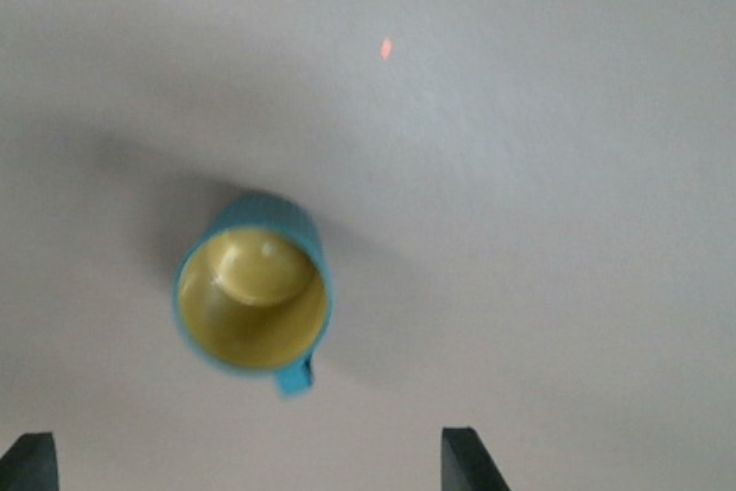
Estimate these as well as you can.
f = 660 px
- the cup forward offset from the jaw tips along the approach axis: 25.2 cm
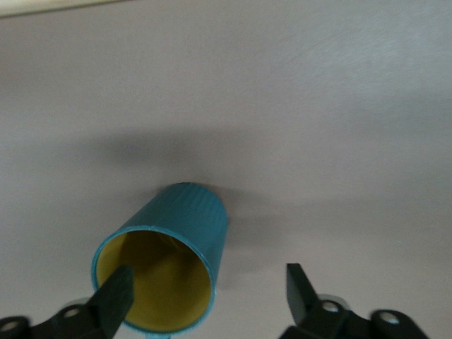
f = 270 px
- the cup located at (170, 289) forward offset from the jaw tips along the approach axis: 4.0 cm
